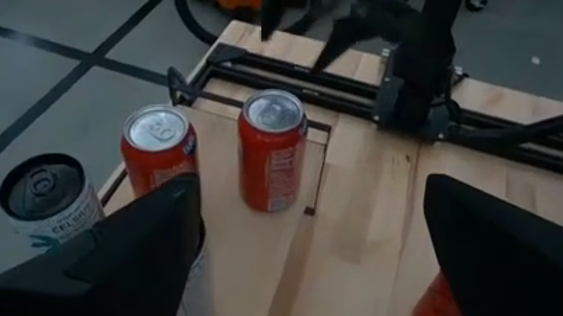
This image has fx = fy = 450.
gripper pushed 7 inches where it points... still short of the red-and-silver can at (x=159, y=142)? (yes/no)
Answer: Yes
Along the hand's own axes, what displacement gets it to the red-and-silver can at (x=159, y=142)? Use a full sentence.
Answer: Shift 4.1 inches to the left, 3.4 inches down and 9.3 inches forward.
